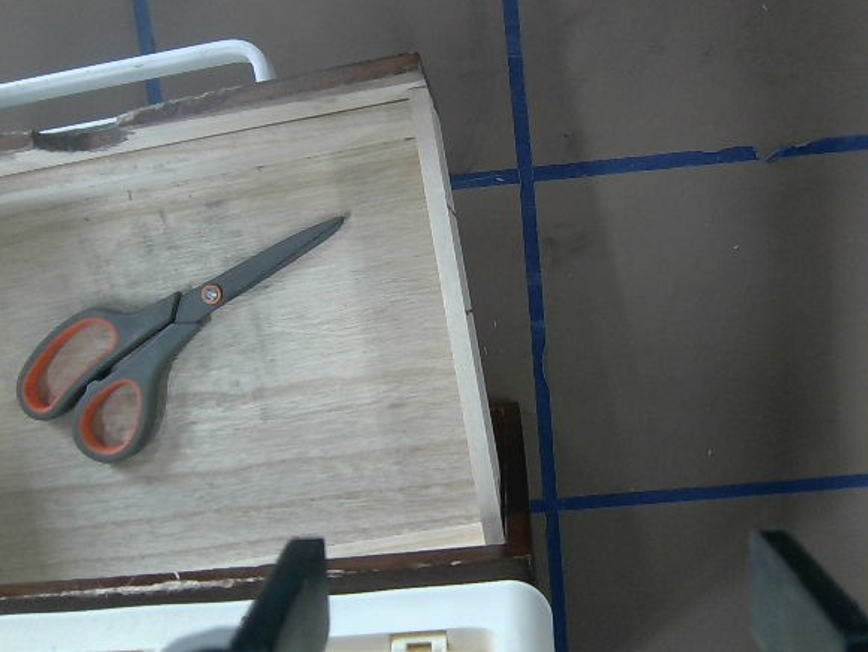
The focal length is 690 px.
| the handle at [121, 406] lateral offset | left by 8.2 inches |
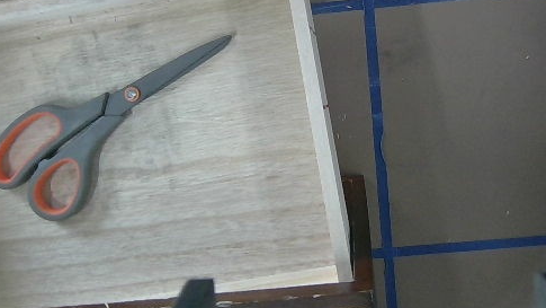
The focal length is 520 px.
| the handle at [71, 121] lateral offset | left by 7.8 inches |
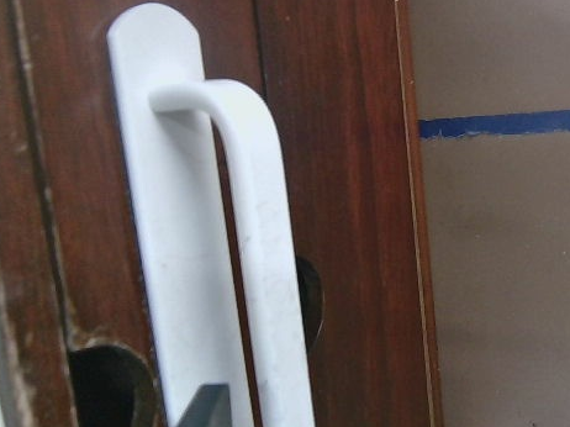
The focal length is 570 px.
| the handle at [168, 107] lateral offset | left by 2.4 inches |
